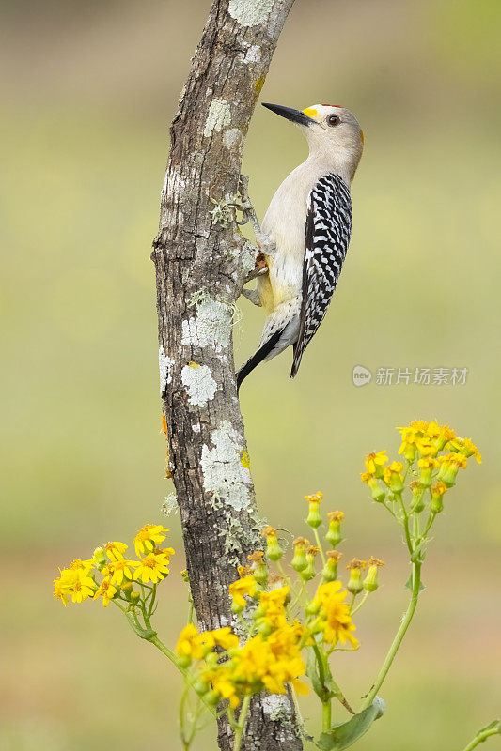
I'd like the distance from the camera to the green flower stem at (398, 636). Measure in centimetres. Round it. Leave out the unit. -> 68
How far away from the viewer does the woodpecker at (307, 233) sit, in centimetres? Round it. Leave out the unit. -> 91
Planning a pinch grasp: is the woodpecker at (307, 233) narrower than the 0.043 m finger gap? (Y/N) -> N.
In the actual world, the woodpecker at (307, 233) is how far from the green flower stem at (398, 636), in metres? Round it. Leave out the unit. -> 0.35
